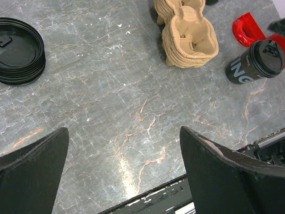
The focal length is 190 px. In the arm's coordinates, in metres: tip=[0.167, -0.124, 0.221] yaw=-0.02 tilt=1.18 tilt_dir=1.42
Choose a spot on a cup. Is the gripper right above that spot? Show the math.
Cup: at (257, 62)
Spot straight below the gripper: (87, 149)
Gap right in the image ≈ 0.339 m
Gap up in the image ≈ 0.182 m
Image right, in the arm's axes = (cos(yaw), sin(yaw)) = (cos(-0.02), sin(-0.02)) = (1.000, -0.020)
Image up, in the arm's axes = (-sin(yaw), cos(yaw)) = (0.020, 1.000)
Move = gap right × image right + gap up × image up = 0.339 × (1.000, -0.020) + 0.182 × (0.020, 1.000) = (0.343, 0.175) m
New position = tip + move = (0.167, -0.124) + (0.343, 0.175) = (0.510, 0.051) m
Length of the move = √(0.343² + 0.175²) = 0.385 m
Lined up (within 0.02 m)? 0.385 ≥ 0.02, so no
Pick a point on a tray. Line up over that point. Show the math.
Tray: at (188, 38)
Spot straight below the gripper: (87, 149)
Gap right in the image ≈ 0.209 m
Gap up in the image ≈ 0.250 m
Image right, in the arm's axes = (cos(yaw), sin(yaw)) = (cos(-0.02), sin(-0.02)) = (1.000, -0.020)
Image up, in the arm's axes = (-sin(yaw), cos(yaw)) = (0.020, 1.000)
Move = gap right × image right + gap up × image up = 0.209 × (1.000, -0.020) + 0.250 × (0.020, 1.000) = (0.214, 0.246) m
New position = tip + move = (0.167, -0.124) + (0.214, 0.246) = (0.381, 0.122) m
Length of the move = √(0.214² + 0.246²) = 0.326 m
Lined up already (within 0.02 m)? 0.326 ≥ 0.02, so no
